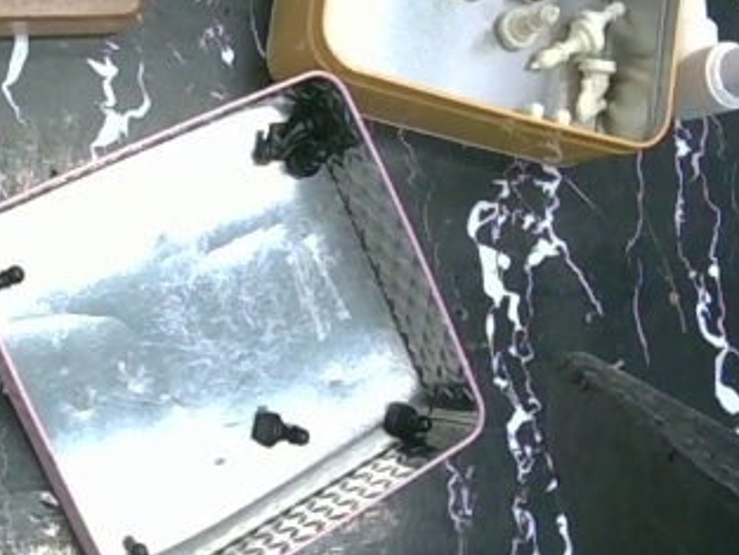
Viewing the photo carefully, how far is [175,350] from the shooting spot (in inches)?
17.04

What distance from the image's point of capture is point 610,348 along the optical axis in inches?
21.35

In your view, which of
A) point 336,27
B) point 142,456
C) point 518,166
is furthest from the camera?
point 518,166

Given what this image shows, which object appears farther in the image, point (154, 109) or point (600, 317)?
point (600, 317)

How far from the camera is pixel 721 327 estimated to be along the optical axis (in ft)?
1.895

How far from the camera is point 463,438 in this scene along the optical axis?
445mm

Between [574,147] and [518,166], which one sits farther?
[518,166]

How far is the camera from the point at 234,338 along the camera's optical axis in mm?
445

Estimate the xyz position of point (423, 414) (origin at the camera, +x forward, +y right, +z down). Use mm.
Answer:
(487, 24, 64)

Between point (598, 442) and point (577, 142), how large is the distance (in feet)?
1.193

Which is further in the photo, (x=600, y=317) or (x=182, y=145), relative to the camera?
(x=600, y=317)

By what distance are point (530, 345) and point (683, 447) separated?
16.33 inches

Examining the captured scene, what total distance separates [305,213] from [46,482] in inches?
6.40

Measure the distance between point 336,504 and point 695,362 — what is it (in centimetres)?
23.4

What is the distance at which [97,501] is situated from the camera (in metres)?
0.415

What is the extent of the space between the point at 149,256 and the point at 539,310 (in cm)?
20.3

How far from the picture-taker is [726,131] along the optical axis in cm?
58.6

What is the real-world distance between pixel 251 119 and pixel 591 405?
1.118 feet

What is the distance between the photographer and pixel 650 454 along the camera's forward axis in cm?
11.6

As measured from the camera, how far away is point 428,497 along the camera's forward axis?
0.490 m

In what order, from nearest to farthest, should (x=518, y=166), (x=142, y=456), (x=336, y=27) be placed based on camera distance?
(x=142, y=456)
(x=336, y=27)
(x=518, y=166)

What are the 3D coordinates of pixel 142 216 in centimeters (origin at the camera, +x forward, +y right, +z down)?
(42.9, -9.7, -2.6)

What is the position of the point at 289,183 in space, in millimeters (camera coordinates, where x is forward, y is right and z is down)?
(461, -37, -43)
